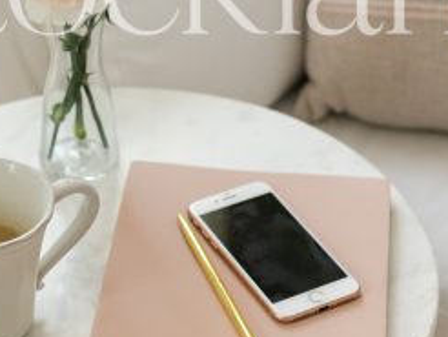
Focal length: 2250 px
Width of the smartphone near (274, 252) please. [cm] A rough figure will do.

5cm

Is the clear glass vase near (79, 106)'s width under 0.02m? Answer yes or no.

no

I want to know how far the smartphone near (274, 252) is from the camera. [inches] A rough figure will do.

59in

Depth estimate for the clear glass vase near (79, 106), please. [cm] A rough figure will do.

154cm

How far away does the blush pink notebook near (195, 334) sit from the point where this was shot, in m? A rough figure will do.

1.44m

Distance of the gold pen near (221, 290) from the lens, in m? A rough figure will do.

1.47m

